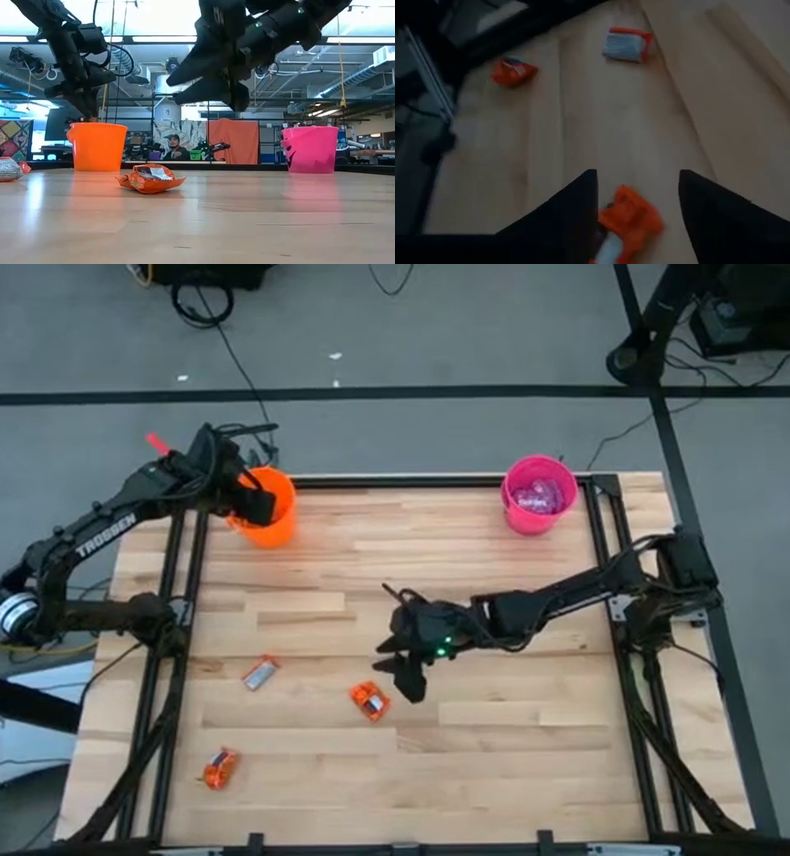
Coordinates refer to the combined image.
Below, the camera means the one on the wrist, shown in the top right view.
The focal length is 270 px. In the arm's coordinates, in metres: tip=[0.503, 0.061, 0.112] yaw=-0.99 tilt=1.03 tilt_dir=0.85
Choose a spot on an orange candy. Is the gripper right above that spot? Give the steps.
Orange candy: at (626, 227)
Going straight down, the gripper lands at: (694, 242)
Error right in the image ≈ -0.046 m
Error up in the image ≈ 0.011 m
Image right, in the arm's axes = (cos(yaw), sin(yaw)) = (cos(-0.99), sin(-0.99)) = (0.549, -0.836)
Image up, in the arm's axes = (-sin(yaw), cos(yaw)) = (0.836, 0.549)
Move = error right × image right + error up × image up = -0.046 × (0.549, -0.836) + 0.011 × (0.836, 0.549) = (-0.016, 0.044) m
Goal = tip + move = (0.503, 0.061) + (-0.016, 0.044) = (0.487, 0.105) m
Distance to move = √((-0.016)² + 0.044²) = 0.047 m
Lined up (within 0.02 m)? 0.047 ≥ 0.02, so no
